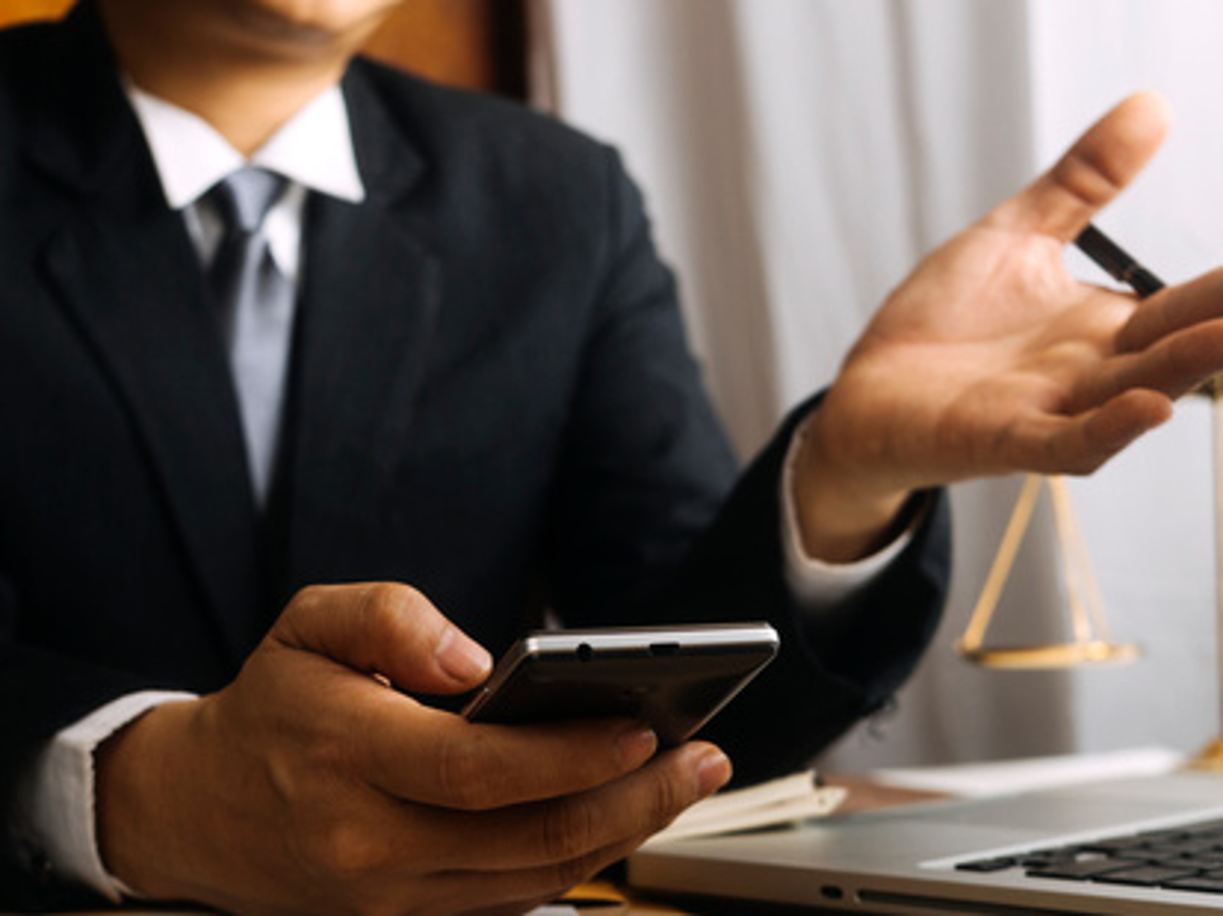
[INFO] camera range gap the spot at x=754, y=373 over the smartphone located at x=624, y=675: 0.872 m
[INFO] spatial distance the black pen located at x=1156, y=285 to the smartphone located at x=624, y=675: 0.329 m
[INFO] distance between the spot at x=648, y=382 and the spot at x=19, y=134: 0.338 m
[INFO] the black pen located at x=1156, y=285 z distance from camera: 0.895 m
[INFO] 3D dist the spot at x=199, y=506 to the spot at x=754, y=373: 0.521 m
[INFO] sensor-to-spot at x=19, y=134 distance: 1.181 m
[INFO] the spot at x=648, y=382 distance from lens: 1.277 m
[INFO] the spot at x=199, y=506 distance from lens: 1.146 m
